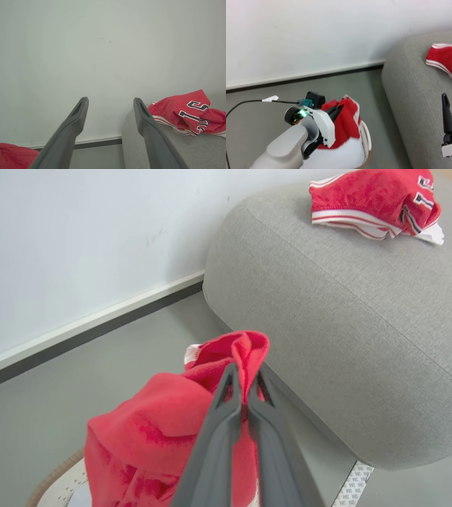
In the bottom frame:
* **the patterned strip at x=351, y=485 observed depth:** 50.9cm
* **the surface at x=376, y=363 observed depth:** 34.0cm
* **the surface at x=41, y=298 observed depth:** 44.1cm
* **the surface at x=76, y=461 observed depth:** 31.7cm
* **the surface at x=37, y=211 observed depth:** 35.2cm
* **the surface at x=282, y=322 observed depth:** 42.8cm
